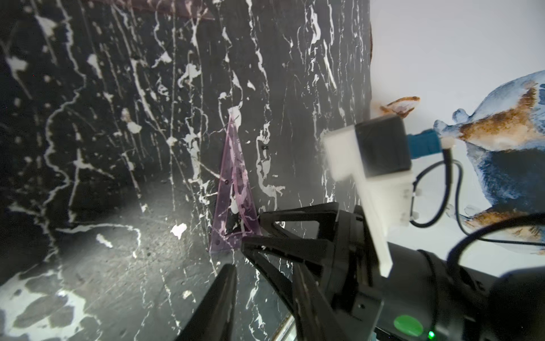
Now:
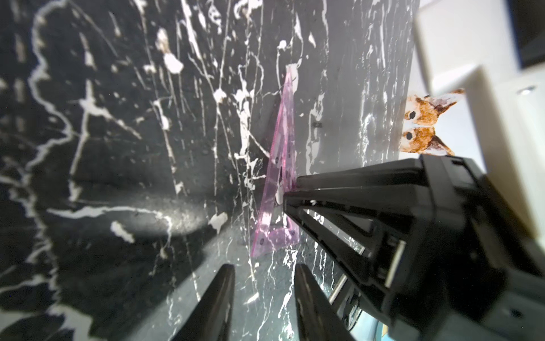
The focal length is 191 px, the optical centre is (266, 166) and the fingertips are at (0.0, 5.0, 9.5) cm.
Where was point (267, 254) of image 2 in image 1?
[227, 254]
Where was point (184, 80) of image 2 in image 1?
[143, 136]
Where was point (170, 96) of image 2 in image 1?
[133, 148]
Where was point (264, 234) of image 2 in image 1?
[221, 237]
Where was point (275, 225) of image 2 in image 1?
[232, 231]
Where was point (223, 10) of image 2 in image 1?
[169, 85]
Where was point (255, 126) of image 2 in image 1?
[204, 157]
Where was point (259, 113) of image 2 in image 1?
[207, 147]
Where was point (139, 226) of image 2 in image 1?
[116, 236]
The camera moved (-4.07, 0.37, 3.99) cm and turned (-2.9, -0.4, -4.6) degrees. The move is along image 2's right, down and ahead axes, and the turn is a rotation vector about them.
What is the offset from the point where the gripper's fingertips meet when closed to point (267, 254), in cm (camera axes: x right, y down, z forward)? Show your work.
Same point in image 1: (227, 254)
Lens distortion: small
Without the rotation = (227, 254) rotated by (2.9, 0.4, 4.6) degrees = (223, 239)
Parallax in x = 223 - 267 = -44 px
Pixels from centre = 223 - 266 = -43 px
Depth = (focal length * move right - pixels from centre * move ahead) / parallax = (191 * (-4.07) - (-43) * 3.99) / (-44) = (-777.37 - (-171.57)) / (-44) = -605.8 / (-44) = 13.8 cm
Right of the camera: about 0.1 cm
Down from the camera: about 5.9 cm
From the fingertips = (right, down, depth) - fingertips = (0.1, 5.9, 13.8) - (0.0, 5.0, 9.5) = (0.1, 0.9, 4.3) cm
Would closing now pinch that exact spot? no
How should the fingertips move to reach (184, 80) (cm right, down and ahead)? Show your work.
Same point in image 1: (143, 136)
Lens distortion: small
Without the rotation = (143, 136) rotated by (2.9, 0.4, 4.6) degrees = (147, 116)
Parallax in x = 147 - 184 = -37 px
Pixels from centre = 147 - 266 = -119 px
Depth = (focal length * move right - pixels from centre * move ahead) / parallax = (191 * (-4.07) - (-119) * 3.99) / (-37) = (-777.37 - (-474.81)) / (-37) = -302.56 / (-37) = 8.2 cm
Right of the camera: about -3.5 cm
Down from the camera: about -3.4 cm
From the fingertips = (right, down, depth) - fingertips = (-3.5, -3.4, 8.2) - (0.0, 5.0, 9.5) = (-3.5, -8.4, -1.3) cm
Would closing now pinch that exact spot? no
